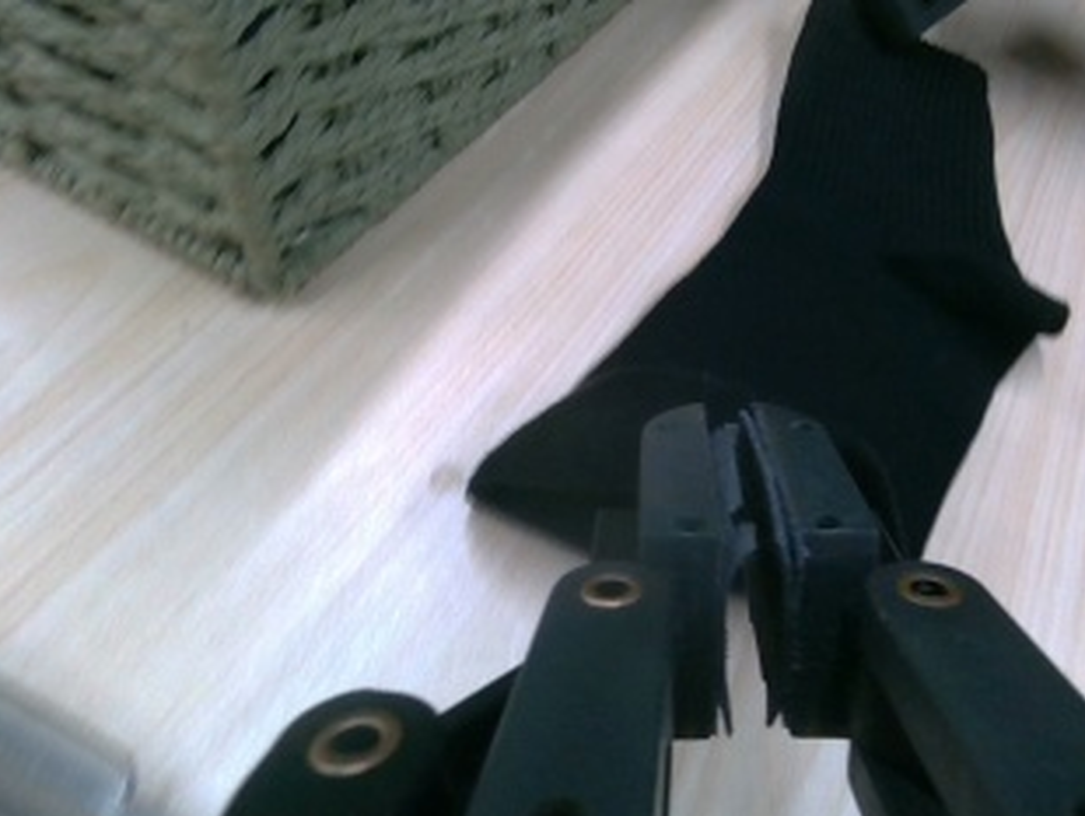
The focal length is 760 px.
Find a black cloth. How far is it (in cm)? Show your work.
Location: (859, 313)
Edge pixels: (700, 264), (963, 455)
Span in pixels = √((963 − 700)² + (455 − 264)²) = 325 px
Real span ≈ 8.0 cm
Depth = focal length × real span / span in pixels = 760 × 8.0 / 325 = 18.7 cm
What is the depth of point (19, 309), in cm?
14.3
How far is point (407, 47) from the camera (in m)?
0.155
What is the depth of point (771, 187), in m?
0.217
